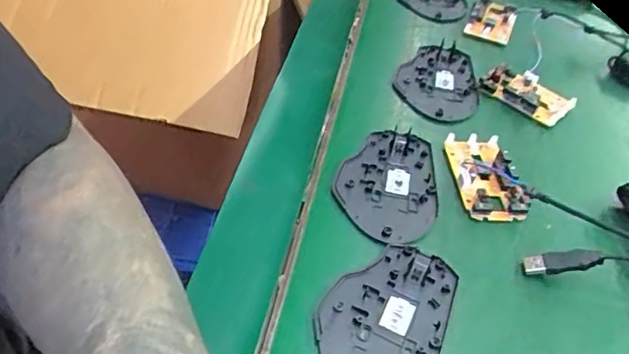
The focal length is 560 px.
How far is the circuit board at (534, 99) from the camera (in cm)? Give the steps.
Edge pixels: (487, 72), (566, 114)
Actual size ~ 8.1 cm
Size in pixels = sqrt((566 - 487)**2 + (114 - 72)**2) = 89 px
Distance = focal length * actual size / size in pixels = 560 * 8.1 / 89 = 51.0 cm
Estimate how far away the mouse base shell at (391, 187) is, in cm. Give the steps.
Edge pixels: (385, 130), (385, 244)
Actual size ~ 8.3 cm
Size in pixels = 244 - 130 = 114 px
Distance = focal length * actual size / size in pixels = 560 * 8.3 / 114 = 40.8 cm
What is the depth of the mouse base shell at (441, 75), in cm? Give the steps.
Edge pixels: (392, 84), (477, 84)
Actual size ~ 7.8 cm
Size in pixels = 477 - 392 = 85 px
Distance = focal length * actual size / size in pixels = 560 * 7.8 / 85 = 51.4 cm
